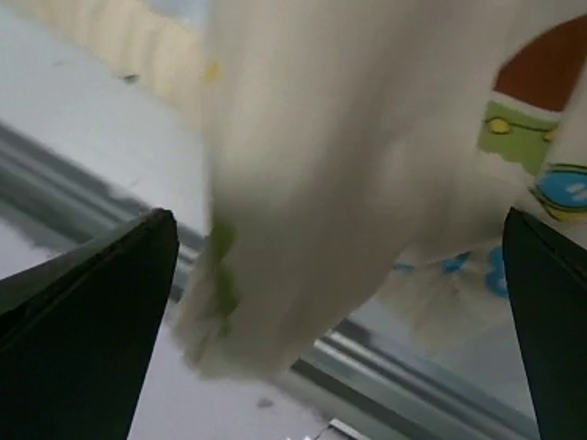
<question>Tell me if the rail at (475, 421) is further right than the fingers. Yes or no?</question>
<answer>yes</answer>
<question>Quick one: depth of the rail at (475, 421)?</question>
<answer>In camera coordinates, the rail at (475, 421) has a depth of 0.196m.</answer>
